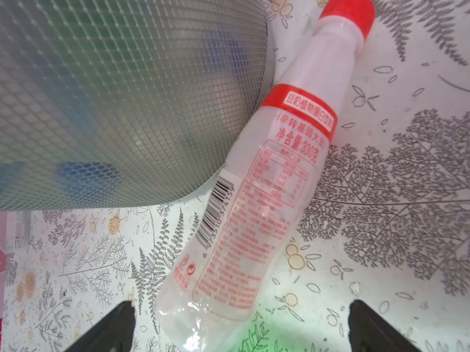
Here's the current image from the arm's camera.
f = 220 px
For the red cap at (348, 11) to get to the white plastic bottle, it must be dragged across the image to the left.
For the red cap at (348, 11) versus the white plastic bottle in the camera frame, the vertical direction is up.
